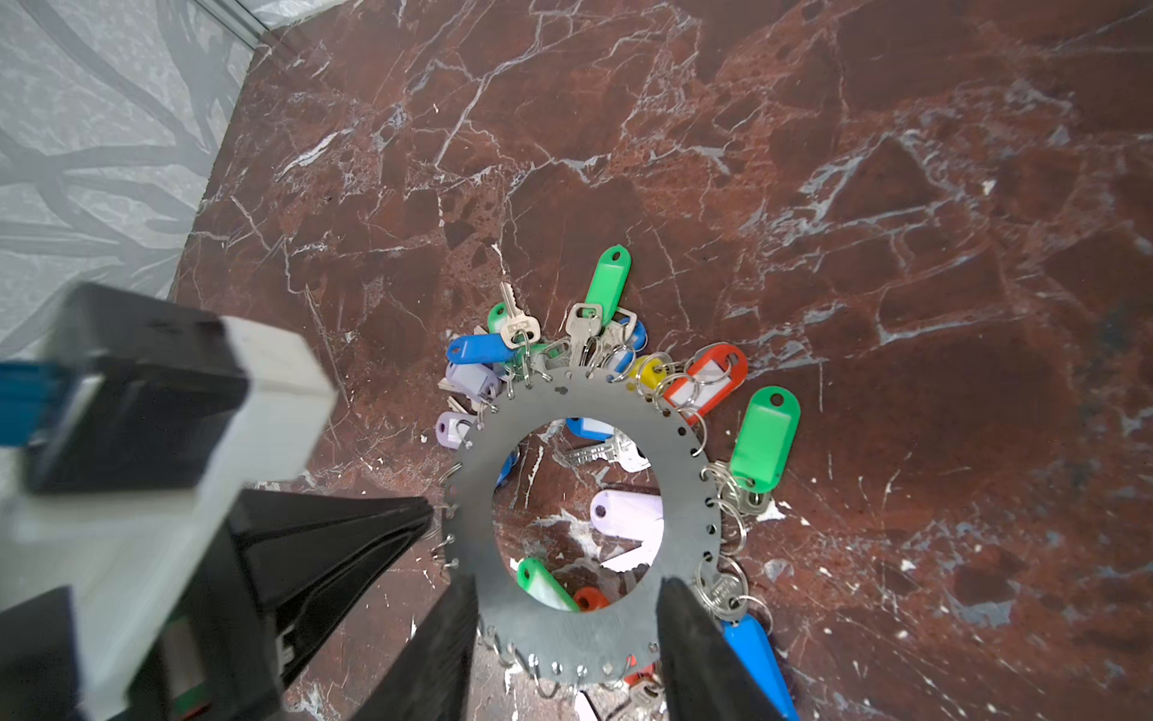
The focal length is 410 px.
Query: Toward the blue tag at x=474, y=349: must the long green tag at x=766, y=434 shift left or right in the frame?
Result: Left.
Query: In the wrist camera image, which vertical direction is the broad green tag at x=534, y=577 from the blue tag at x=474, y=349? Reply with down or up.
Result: Down.
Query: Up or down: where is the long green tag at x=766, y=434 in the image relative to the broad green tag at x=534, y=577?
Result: Up.
